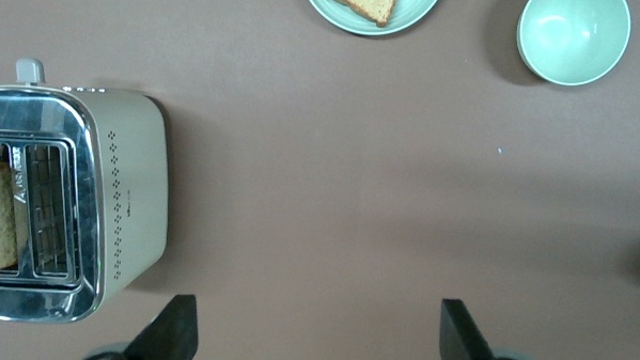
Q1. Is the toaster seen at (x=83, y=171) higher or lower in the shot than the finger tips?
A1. Higher.

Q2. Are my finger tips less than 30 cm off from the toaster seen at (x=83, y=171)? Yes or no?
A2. No.

